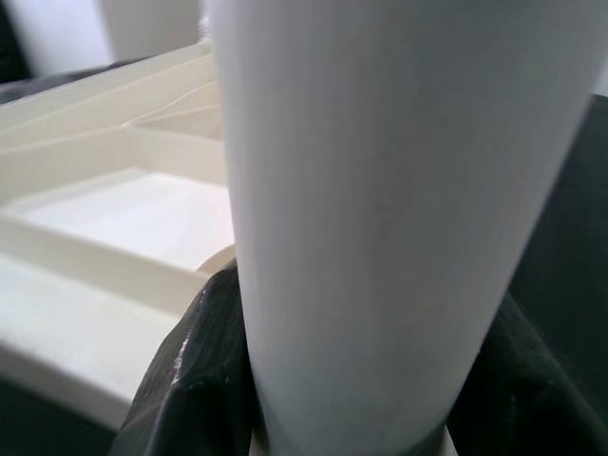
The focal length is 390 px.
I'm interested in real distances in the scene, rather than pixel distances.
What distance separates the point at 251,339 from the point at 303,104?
3.6 cm

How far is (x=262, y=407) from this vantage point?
6.2cm

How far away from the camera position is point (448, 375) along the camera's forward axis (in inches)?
2.22

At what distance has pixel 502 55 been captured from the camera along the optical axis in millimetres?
43

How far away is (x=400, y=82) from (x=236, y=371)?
4.6cm

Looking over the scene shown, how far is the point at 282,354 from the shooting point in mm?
56

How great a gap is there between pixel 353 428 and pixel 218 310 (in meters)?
0.028

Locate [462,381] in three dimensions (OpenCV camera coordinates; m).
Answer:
(0.025, 0.025, 0.060)

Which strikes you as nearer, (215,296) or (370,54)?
(370,54)

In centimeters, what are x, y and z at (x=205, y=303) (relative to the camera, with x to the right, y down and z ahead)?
(-1.6, 1.3, 6.4)

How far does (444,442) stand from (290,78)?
0.205 ft

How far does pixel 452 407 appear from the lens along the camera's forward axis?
0.206 ft

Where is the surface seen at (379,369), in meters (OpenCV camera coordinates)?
(0.010, 0.020, 0.052)

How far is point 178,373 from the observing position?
56 mm

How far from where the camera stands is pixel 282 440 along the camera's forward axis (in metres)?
0.062

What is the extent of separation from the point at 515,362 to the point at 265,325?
0.037 meters

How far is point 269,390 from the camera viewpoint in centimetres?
6.0

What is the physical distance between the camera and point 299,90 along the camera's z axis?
4.9 centimetres

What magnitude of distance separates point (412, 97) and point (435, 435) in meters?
0.052
